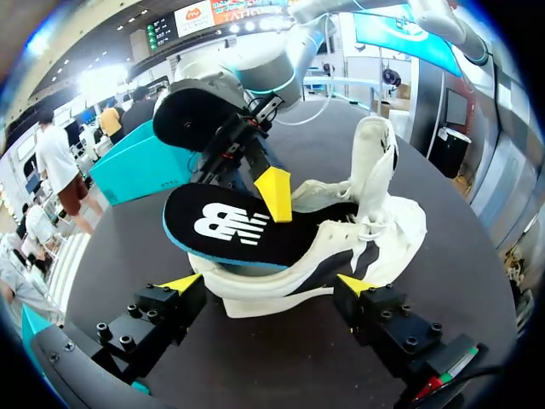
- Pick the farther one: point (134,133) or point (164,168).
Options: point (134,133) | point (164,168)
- point (134,133)
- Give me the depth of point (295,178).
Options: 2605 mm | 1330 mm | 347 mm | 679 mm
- 347 mm
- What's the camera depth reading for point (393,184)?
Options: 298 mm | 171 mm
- 298 mm
